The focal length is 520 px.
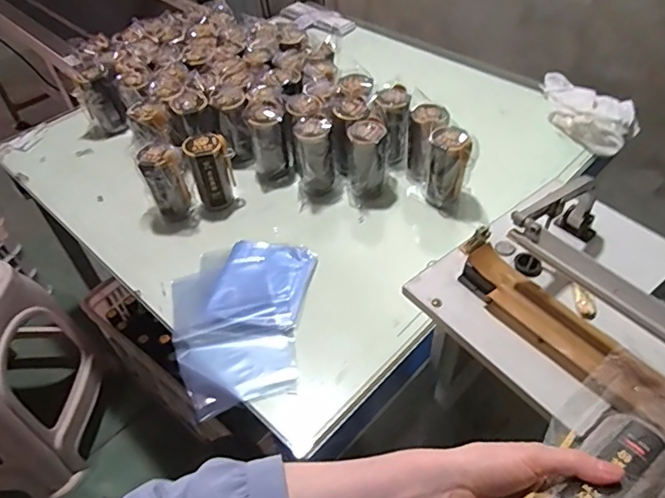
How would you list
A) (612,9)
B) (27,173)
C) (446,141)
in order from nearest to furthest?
(446,141) < (27,173) < (612,9)

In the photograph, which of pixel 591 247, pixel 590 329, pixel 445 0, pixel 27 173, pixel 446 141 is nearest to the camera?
pixel 590 329

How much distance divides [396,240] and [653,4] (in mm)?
898

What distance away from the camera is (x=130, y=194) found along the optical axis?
998 millimetres

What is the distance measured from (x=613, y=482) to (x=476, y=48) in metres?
1.581

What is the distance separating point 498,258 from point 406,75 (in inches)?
31.24

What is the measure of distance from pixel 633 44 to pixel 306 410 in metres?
1.277

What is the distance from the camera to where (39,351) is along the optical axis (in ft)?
4.800

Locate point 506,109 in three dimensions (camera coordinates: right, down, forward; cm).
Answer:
(37.7, -30.4, 112.5)

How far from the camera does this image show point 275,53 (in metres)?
1.101

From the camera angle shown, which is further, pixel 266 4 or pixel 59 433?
pixel 266 4

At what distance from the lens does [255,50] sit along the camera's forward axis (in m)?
1.105

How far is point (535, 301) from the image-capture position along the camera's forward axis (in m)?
0.584

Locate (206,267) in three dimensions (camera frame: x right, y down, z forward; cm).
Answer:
(-21.1, 3.1, 87.3)

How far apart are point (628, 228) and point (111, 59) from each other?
104.1 cm

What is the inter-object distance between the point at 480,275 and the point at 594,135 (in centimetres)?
57.1

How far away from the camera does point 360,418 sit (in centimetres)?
71.3

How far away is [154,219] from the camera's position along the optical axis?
970 mm

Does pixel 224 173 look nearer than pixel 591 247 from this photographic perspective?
No

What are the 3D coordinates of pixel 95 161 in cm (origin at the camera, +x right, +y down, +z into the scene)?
(-50.2, -18.6, 110.4)

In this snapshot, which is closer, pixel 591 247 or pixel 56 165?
pixel 591 247

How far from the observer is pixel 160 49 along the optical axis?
1.139 metres

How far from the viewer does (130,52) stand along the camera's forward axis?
1.129 metres
